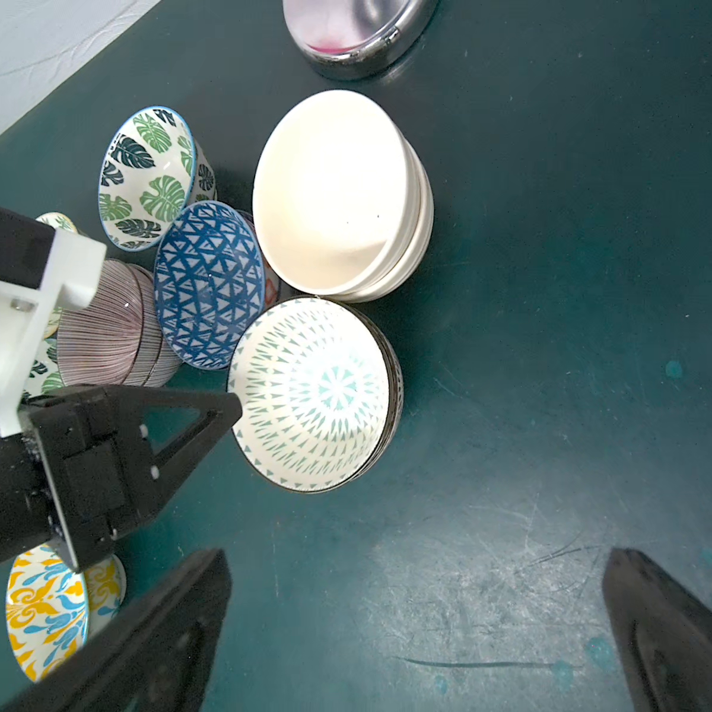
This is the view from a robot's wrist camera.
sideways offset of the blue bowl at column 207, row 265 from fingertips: Left: 0.170 m.
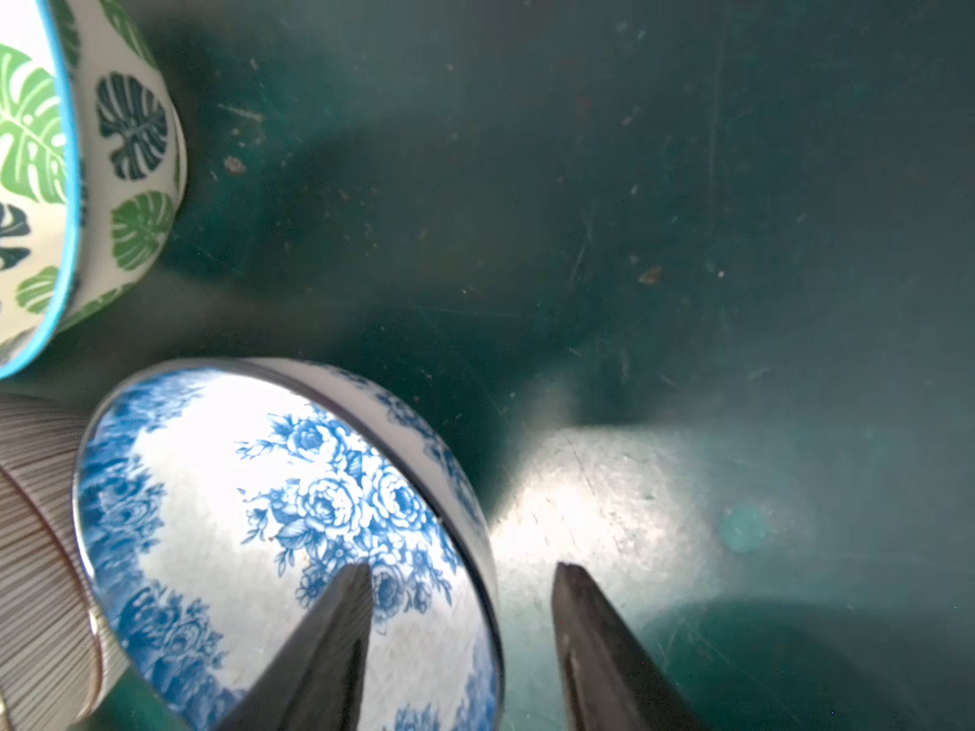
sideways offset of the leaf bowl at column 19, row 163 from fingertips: Left: 0.145 m.
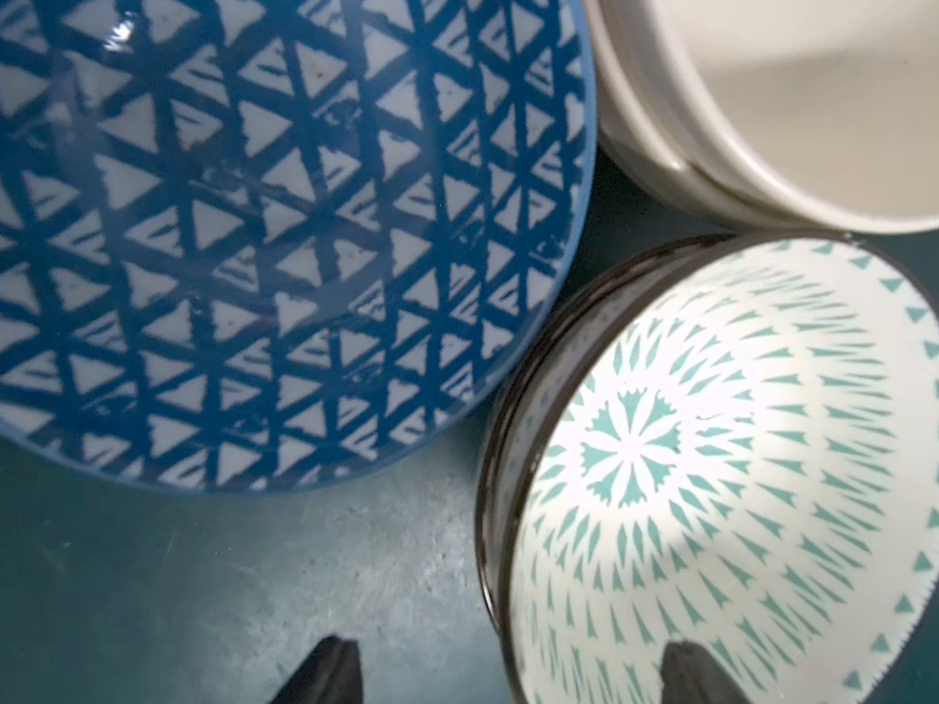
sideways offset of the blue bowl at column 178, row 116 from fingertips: Left: 0.072 m.
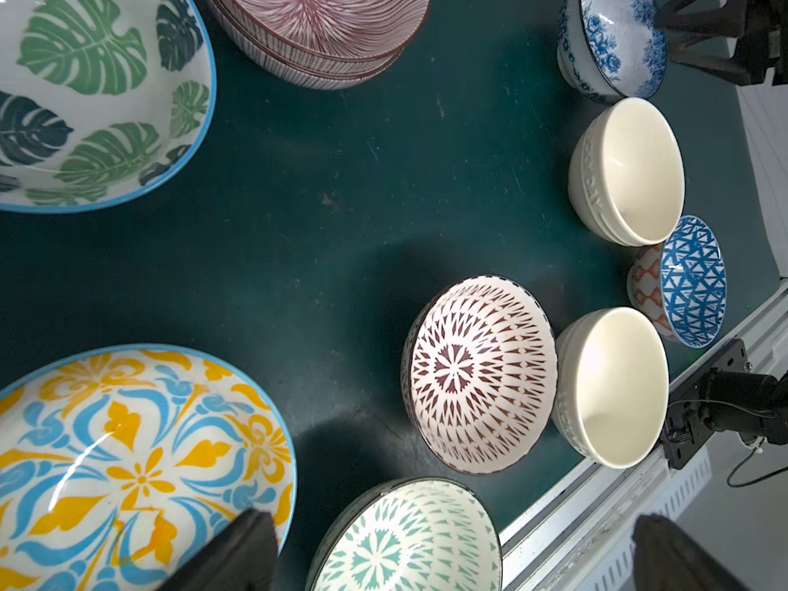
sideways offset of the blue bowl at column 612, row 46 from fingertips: Right: 0.137 m.
